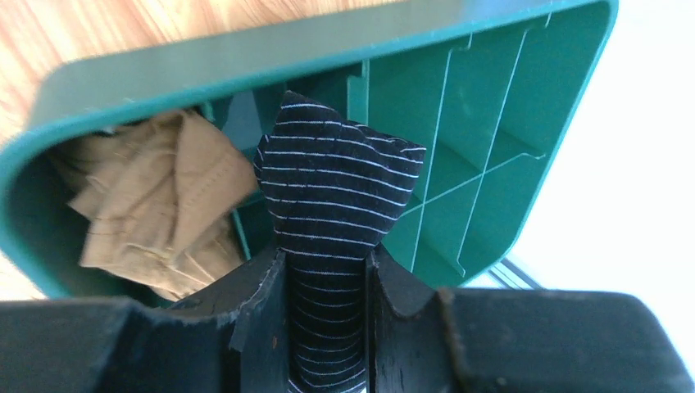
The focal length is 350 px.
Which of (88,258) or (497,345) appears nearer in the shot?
(497,345)

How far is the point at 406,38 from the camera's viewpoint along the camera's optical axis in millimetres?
136

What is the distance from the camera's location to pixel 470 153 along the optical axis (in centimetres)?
26.1

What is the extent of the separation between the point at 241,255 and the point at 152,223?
40mm

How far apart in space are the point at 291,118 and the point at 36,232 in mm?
91

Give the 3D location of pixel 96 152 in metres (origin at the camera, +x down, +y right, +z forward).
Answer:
(-0.015, -0.086, 0.121)

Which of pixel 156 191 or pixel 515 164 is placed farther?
pixel 515 164

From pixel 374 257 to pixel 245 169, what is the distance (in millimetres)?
66

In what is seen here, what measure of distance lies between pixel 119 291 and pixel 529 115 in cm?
27.4

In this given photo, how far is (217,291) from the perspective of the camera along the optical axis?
84mm

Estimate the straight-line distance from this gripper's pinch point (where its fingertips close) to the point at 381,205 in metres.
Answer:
0.049

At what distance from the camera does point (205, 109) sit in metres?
0.128

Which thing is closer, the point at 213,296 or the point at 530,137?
the point at 213,296

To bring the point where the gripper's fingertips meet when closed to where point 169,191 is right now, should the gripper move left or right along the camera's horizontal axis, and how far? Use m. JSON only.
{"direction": "left", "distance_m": 0.061}

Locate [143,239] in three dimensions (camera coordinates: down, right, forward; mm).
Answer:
(17, -75, 130)

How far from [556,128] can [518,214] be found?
0.085 metres

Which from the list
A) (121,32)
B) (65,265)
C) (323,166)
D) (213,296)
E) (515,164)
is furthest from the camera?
(515,164)

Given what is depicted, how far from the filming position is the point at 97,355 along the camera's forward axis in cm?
3.0

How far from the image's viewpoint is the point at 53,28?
0.139 meters

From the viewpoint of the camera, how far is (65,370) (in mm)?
30

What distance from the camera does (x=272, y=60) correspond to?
126mm

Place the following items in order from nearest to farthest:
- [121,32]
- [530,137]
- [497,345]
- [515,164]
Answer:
[497,345] → [121,32] → [530,137] → [515,164]

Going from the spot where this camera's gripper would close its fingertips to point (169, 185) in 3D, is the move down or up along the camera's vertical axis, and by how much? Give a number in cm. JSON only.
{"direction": "up", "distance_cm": 2.1}

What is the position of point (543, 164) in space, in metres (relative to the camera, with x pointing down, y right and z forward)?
(-0.023, 0.151, 0.263)

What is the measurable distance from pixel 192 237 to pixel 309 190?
0.060m

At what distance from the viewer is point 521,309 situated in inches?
1.30

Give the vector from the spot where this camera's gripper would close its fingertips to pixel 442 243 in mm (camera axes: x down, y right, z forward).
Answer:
(26, 94, 165)
